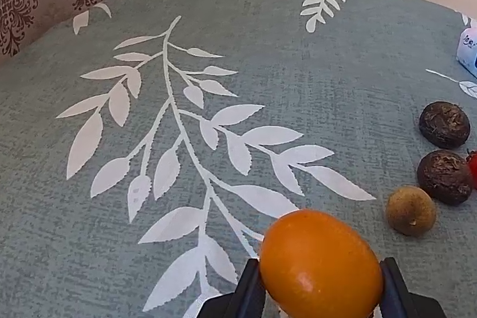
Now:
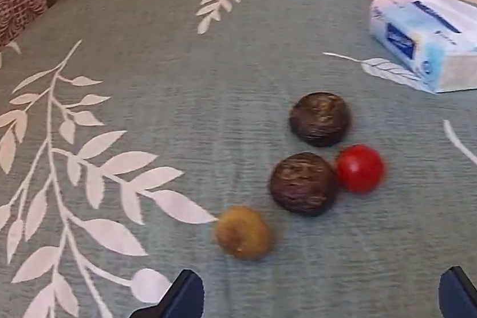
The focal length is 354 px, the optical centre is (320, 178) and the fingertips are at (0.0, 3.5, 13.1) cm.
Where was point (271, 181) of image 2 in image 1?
[419, 171]
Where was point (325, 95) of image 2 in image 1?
[451, 104]
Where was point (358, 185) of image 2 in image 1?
out of view
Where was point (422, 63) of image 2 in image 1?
out of view
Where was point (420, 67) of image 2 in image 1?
out of view
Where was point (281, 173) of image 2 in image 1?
[434, 163]
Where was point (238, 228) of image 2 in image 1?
[417, 204]
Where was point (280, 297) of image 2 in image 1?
[442, 270]
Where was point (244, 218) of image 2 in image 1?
[421, 195]
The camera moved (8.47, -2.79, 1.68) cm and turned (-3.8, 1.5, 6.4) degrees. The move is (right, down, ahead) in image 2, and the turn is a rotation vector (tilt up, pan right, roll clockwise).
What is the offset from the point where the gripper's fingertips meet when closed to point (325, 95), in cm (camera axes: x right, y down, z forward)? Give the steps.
In image 1: (451, 104)
Lens distortion: too large to triangulate
Estimated depth ≈ 23.7 cm
Right of the camera = (x − centre x) × depth / focal length = (325 − 320) × 23.7 / 354 = 0.3 cm
Down from the camera = (y − centre y) × depth / focal length = (95 − 178) × 23.7 / 354 = -5.6 cm
From the fingertips = (right, down, depth) − fingertips = (0.3, -5.6, 23.7) − (0.0, 3.5, 13.1) = (0.3, -9.1, 10.6) cm
Would closing now pinch that exact spot? no
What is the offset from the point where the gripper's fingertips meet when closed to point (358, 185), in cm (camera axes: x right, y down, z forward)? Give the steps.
In image 1: out of view, so can't triangulate
Estimated depth ≈ 20.7 cm
Right of the camera = (x − centre x) × depth / focal length = (358 − 320) × 20.7 / 354 = 2.2 cm
Down from the camera = (y − centre y) × depth / focal length = (185 − 178) × 20.7 / 354 = 0.4 cm
From the fingertips = (right, down, depth) − fingertips = (2.2, 0.4, 20.7) − (0.0, 3.5, 13.1) = (2.2, -3.1, 7.6) cm
Would closing now pinch that exact spot? no
